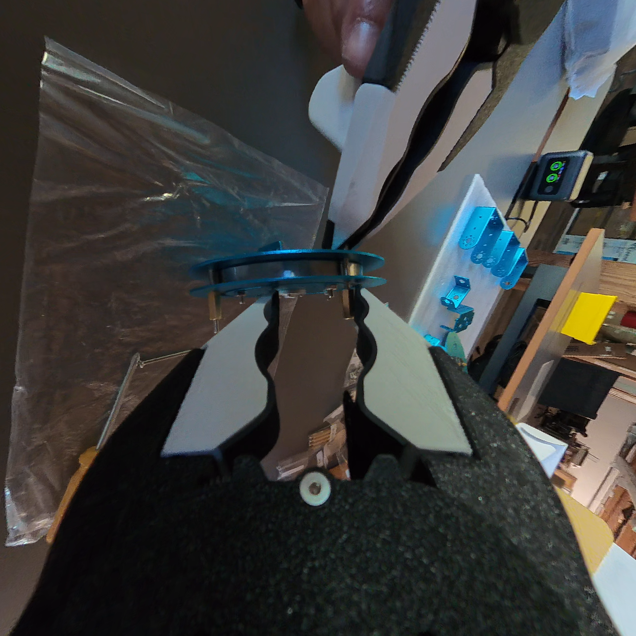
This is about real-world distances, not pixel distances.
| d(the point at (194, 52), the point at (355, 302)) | 16.9cm |
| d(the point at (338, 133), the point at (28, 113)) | 14.4cm |
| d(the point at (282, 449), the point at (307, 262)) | 27.4cm |
